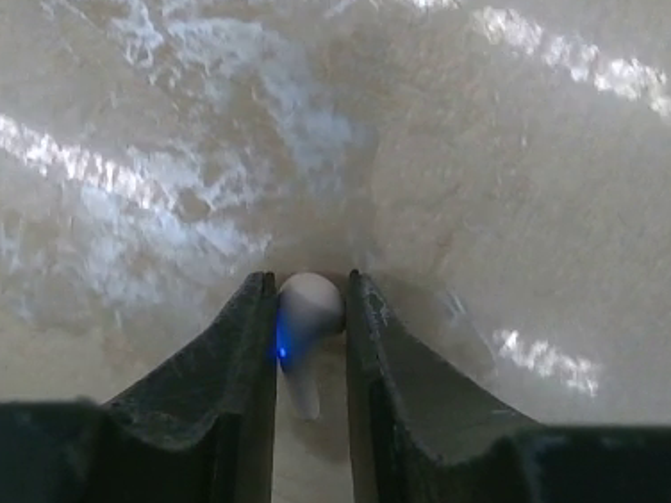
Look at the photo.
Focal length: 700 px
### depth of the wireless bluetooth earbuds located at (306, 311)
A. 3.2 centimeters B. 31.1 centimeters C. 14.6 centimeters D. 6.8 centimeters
C

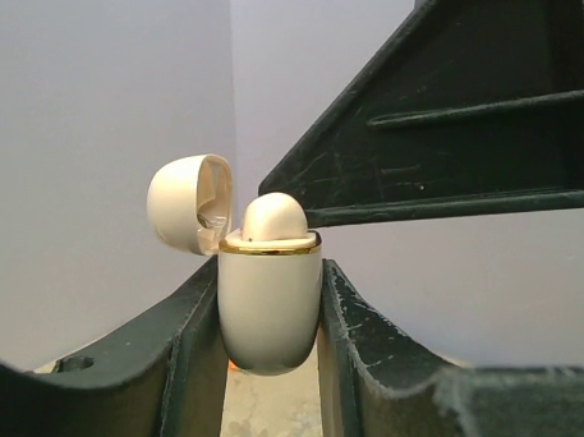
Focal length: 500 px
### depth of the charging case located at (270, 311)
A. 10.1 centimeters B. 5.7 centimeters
A

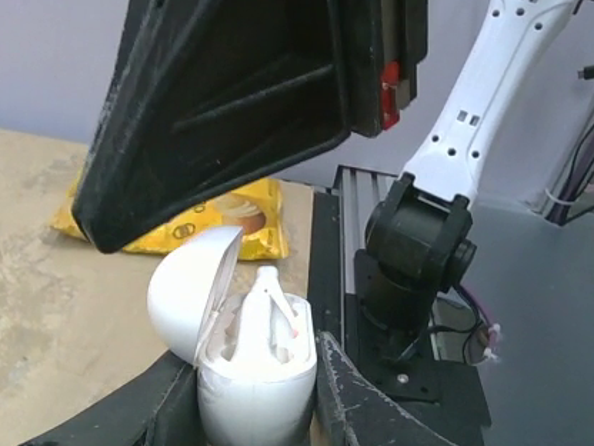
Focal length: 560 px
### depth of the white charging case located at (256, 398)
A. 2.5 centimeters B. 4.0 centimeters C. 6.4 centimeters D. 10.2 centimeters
D

